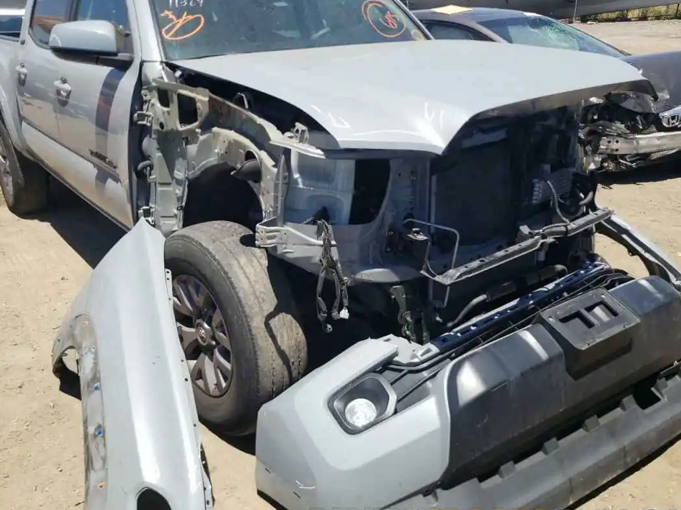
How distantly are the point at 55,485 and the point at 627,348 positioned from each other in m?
2.29

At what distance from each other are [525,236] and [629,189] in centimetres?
454

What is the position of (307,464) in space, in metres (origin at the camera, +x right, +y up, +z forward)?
(-0.11, -0.69, 2.32)

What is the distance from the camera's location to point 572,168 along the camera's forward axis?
309 cm

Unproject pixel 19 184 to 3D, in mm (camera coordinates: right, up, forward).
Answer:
(-2606, 571, 5591)

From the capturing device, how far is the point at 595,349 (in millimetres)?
2486

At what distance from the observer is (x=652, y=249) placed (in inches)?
135

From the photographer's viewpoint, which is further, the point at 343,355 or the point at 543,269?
the point at 543,269

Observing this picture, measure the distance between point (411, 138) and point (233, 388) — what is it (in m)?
1.23

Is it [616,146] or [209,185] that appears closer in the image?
[209,185]

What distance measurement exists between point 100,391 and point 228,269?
68cm

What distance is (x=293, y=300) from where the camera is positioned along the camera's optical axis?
8.90 feet

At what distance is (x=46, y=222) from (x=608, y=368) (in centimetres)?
477

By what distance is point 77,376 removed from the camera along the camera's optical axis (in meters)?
3.51

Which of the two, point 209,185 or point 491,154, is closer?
point 491,154

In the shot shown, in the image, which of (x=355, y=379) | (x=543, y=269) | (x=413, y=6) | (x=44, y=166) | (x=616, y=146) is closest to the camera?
(x=355, y=379)

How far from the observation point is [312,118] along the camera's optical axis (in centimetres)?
238

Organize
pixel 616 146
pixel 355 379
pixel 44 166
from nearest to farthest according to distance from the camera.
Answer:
pixel 355 379 < pixel 44 166 < pixel 616 146

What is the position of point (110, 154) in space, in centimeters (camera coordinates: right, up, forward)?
(-119, 52, 359)

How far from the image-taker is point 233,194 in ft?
10.9

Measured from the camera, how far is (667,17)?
1051 inches

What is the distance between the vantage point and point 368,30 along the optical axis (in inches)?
154

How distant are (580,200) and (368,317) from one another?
1.05 meters
